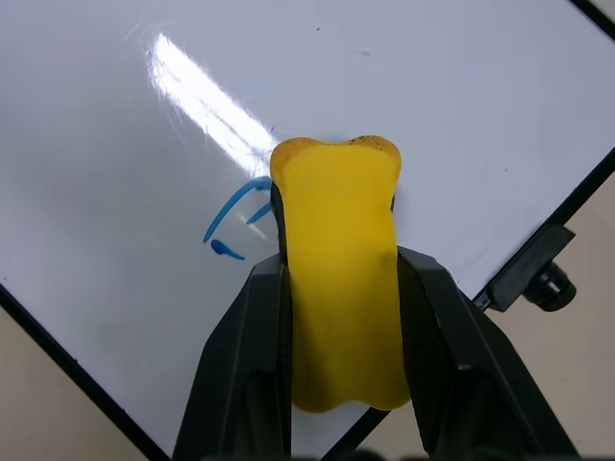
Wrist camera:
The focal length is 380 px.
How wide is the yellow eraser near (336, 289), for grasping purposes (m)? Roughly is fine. 0.03 meters.
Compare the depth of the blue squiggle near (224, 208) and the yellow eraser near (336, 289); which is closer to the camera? The yellow eraser.
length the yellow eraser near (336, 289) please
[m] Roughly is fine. 0.06 meters.
